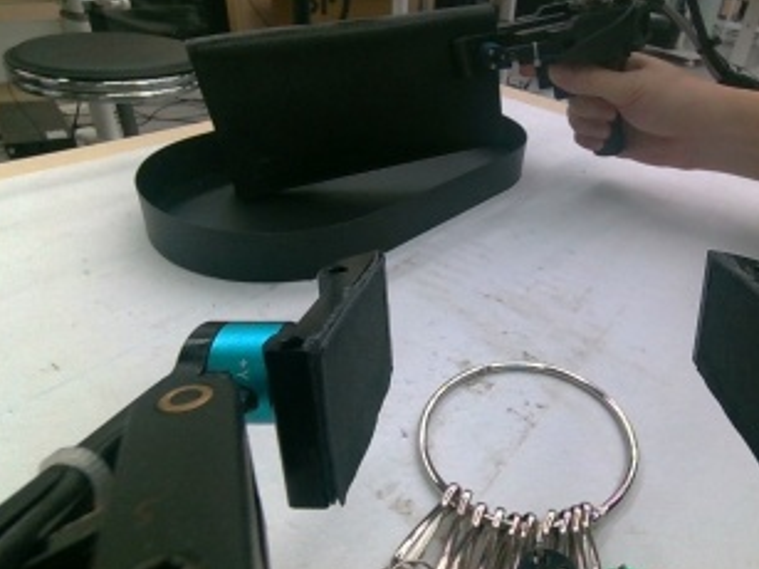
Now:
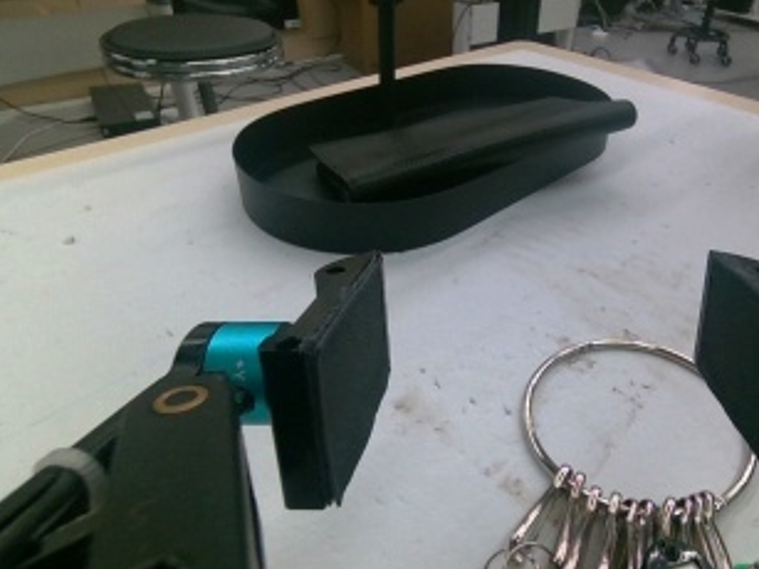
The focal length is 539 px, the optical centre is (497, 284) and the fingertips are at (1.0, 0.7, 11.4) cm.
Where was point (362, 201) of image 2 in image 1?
[274, 230]
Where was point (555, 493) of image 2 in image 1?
[442, 511]
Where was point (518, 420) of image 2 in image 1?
[413, 442]
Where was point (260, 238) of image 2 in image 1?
[164, 268]
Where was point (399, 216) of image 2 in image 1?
[312, 243]
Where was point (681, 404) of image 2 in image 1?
[572, 421]
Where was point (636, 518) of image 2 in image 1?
[518, 531]
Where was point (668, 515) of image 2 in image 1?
[548, 527]
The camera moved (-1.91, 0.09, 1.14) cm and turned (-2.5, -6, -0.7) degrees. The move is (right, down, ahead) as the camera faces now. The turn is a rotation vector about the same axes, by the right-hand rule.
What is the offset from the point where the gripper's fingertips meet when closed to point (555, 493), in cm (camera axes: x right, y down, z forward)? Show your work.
In image 1: (442, 511)
Lens distortion: small
Without the rotation = (442, 511) rotated by (2.5, 6, 0.7) degrees = (497, 482)
Disparity in x = 497 − 555 = -58 px
Pixels from centre = 497 − 497 = 0 px
Depth = (focal length × move right − pixels from centre × move ahead) / disparity = (539 × (-1.91) − 0 × 1.14) / (-58) = (-1029.49 − 0) / (-58) = -1029.49 / (-58) = 17.7 cm
Right of the camera = (x − centre x) × depth / focal length = (555 − 497) × 17.7 / 539 = 1.9 cm
Down from the camera = (y − centre y) × depth / focal length = (493 − 284) × 17.7 / 539 = 6.9 cm
Offset = (right, down, depth) − fingertips = (1.9, 6.9, 17.7) − (1.0, 0.7, 11.4) = (0.9, 6.2, 6.3) cm
Would closing now pinch that exact spot? no
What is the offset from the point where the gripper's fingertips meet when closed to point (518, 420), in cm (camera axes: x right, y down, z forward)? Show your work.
In image 1: (413, 442)
Lens distortion: small
Without the rotation = (413, 442) rotated by (2.5, 6, 0.7) degrees = (469, 415)
Disparity in x = 469 − 518 = -49 px
Pixels from centre = 469 − 497 = -28 px
Depth = (focal length × move right − pixels from centre × move ahead) / disparity = (539 × (-1.91) − (-28) × 1.14) / (-49) = (-1029.49 − (-31.92)) / (-49) = -997.57 / (-49) = 20.4 cm
Right of the camera = (x − centre x) × depth / focal length = (518 − 497) × 20.4 / 539 = 0.8 cm
Down from the camera = (y − centre y) × depth / focal length = (420 − 284) × 20.4 / 539 = 5.1 cm
Offset = (right, down, depth) − fingertips = (0.8, 5.1, 20.4) − (1.0, 0.7, 11.4) = (-0.2, 4.4, 9.0) cm
Would closing now pinch that exact spot? no
